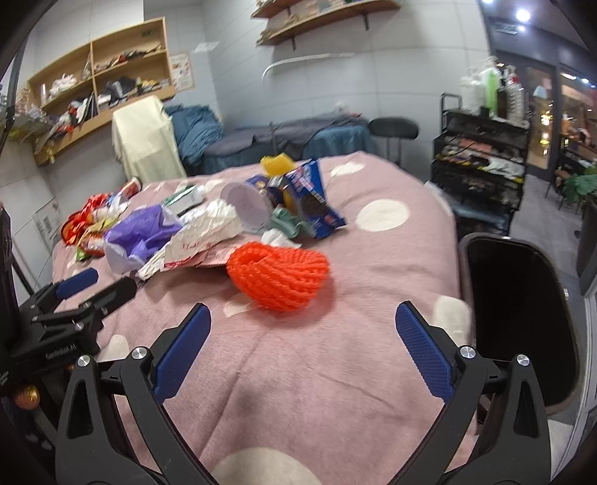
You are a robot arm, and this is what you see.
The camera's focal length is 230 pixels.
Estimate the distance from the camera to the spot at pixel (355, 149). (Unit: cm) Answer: roughly 116.0 centimeters
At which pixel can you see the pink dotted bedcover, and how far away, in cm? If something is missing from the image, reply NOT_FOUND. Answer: (372, 268), 20.0 centimeters
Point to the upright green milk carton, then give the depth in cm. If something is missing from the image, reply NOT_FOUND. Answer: NOT_FOUND
